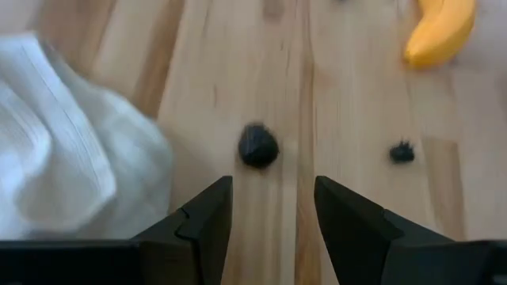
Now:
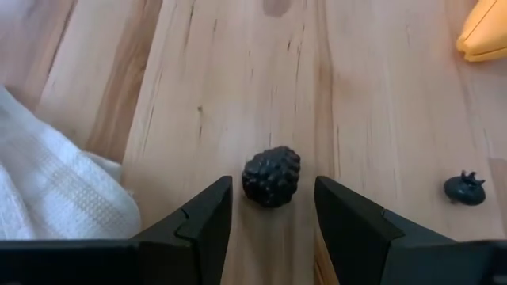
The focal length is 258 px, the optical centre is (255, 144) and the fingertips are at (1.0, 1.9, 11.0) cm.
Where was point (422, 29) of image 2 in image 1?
[380, 41]
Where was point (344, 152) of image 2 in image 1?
[320, 125]
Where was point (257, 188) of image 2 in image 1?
[251, 152]
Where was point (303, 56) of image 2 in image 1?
[292, 55]
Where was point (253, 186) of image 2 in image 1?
[248, 150]
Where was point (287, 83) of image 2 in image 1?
[279, 74]
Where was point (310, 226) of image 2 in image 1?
[293, 184]
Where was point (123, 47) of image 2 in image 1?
[154, 39]
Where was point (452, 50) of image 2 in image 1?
[401, 57]
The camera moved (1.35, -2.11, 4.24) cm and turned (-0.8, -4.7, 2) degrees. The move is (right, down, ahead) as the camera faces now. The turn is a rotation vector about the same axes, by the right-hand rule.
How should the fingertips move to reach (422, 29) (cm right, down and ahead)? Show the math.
Same point in image 1: (380, 41)
Lens distortion: small
Without the rotation = (380, 41) rotated by (0.8, 4.7, -2) degrees = (404, 27)
Shift in x = 404 - 422 = -18 px
Pixels from centre = 404 - 255 = 149 px
Depth = (focal length * move right - pixels from centre * move ahead) / shift = (258 * 1.35 - 149 * 4.24) / (-18) = (348.3 - 631.76) / (-18) = -283.46 / (-18) = 15.7 cm
Right of the camera ≈ 10.3 cm
Down from the camera ≈ -7.2 cm
From the fingertips = (right, down, depth) - fingertips = (10.3, -7.2, 15.7) - (1.0, 1.9, 11.0) = (9.3, -9.1, 4.7) cm
Would closing now pinch that exact spot? no
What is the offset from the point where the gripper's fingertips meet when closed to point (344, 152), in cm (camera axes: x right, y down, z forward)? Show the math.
Same point in image 1: (320, 125)
Lens distortion: small
Without the rotation = (320, 125) rotated by (0.8, 4.7, -2) degrees = (342, 118)
Shift in y = 118 - 152 = -34 px
Pixels from centre = 118 - 144 = -26 px
Depth = (focal length * move down - pixels from centre * move ahead) / shift = (258 * (-2.11) - (-26) * 4.24) / (-34) = (-544.38 - (-110.24)) / (-34) = -434.14 / (-34) = 12.8 cm
Right of the camera = (x - centre x) * depth / focal length = (344 - 255) * 12.8 / 258 = 4.4 cm
Down from the camera = (y - centre y) * depth / focal length = (152 - 144) * 12.8 / 258 = 0.4 cm
From the fingertips = (right, down, depth) - fingertips = (4.4, 0.4, 12.8) - (1.0, 1.9, 11.0) = (3.4, -1.5, 1.8) cm
Would closing now pinch that exact spot? no
